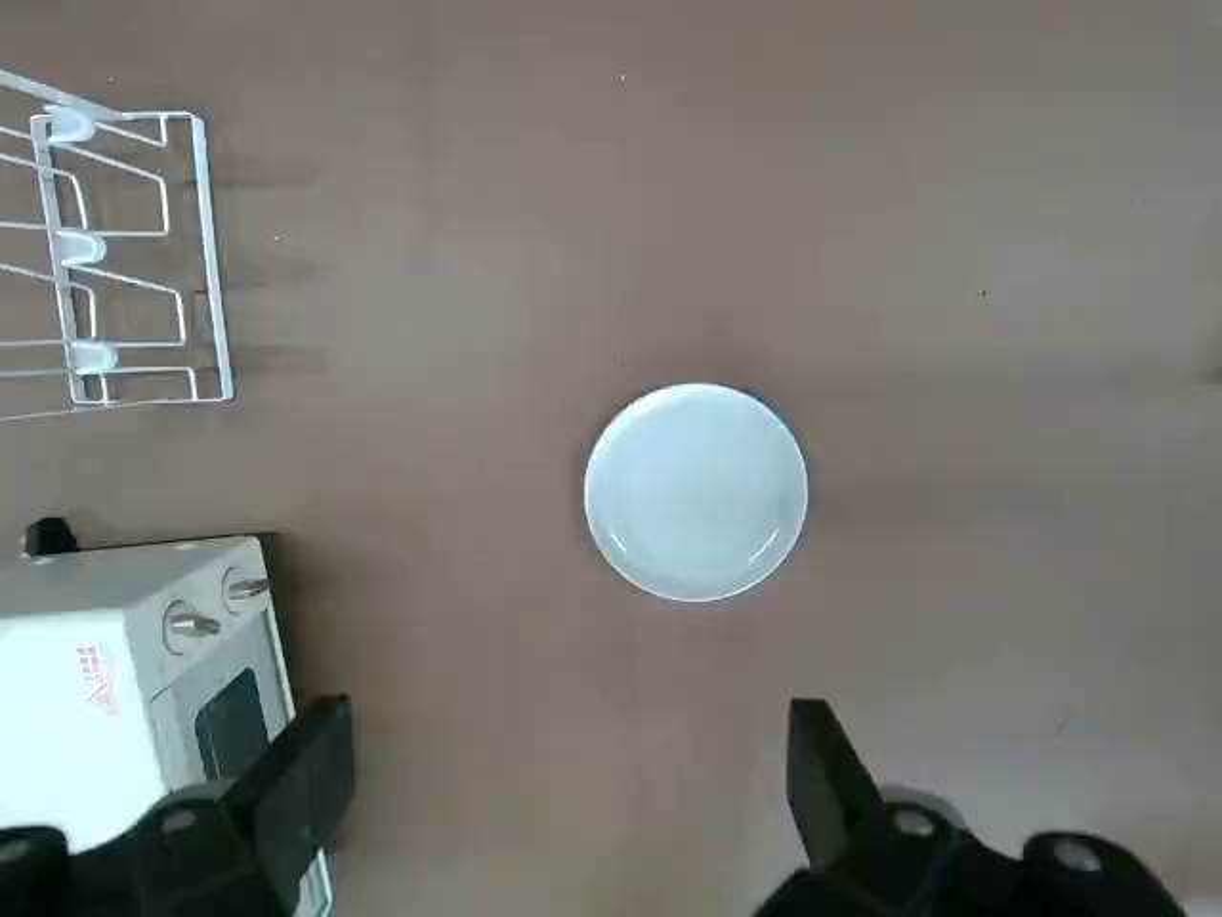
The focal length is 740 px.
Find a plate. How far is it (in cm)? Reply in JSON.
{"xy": [697, 488], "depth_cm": 62.9}
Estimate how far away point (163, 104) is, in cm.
59.1
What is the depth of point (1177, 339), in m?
0.60
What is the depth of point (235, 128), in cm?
59.3
